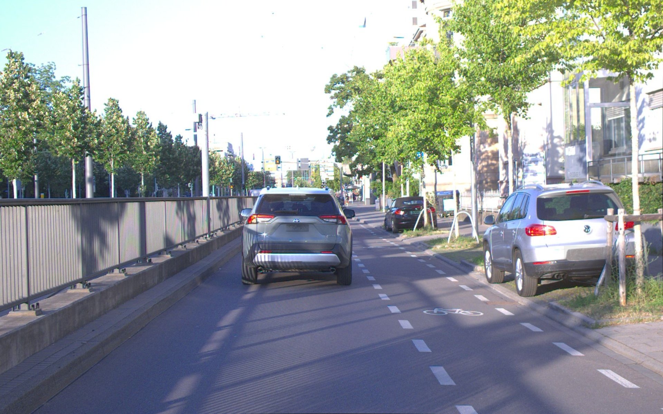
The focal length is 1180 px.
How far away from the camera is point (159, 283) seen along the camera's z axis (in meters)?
17.0

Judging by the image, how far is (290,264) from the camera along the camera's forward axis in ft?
61.2

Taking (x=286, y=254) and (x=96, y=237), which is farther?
(x=286, y=254)

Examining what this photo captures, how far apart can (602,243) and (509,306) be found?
5.40 feet

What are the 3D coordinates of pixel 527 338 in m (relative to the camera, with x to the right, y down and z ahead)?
(2.17, 1.48, 12.98)

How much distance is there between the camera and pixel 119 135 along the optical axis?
2331 inches

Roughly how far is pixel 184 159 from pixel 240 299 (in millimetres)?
61612

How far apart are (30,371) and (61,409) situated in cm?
93

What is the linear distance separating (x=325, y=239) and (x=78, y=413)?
10.7 meters

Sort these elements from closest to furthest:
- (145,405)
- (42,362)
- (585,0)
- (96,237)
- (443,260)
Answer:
(145,405) < (42,362) < (96,237) < (585,0) < (443,260)

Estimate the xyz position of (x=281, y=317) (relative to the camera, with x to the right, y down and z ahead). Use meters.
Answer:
(-0.59, 1.42, 14.69)

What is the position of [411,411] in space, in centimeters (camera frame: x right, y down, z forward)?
(59, 148, 845)

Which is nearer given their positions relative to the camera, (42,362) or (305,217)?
(42,362)

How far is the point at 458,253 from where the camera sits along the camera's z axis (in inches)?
1182

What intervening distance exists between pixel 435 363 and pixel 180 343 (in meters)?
2.82

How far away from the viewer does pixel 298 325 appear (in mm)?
13737

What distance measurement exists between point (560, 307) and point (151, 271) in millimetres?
5630

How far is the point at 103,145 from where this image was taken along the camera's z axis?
48661 mm

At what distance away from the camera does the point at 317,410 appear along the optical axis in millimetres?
8441

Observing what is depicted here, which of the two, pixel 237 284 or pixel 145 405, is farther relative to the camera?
pixel 237 284

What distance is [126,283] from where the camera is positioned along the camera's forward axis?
14254 millimetres

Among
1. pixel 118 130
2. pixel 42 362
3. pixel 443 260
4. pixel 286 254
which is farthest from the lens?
pixel 118 130

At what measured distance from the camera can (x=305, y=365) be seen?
10.7 meters
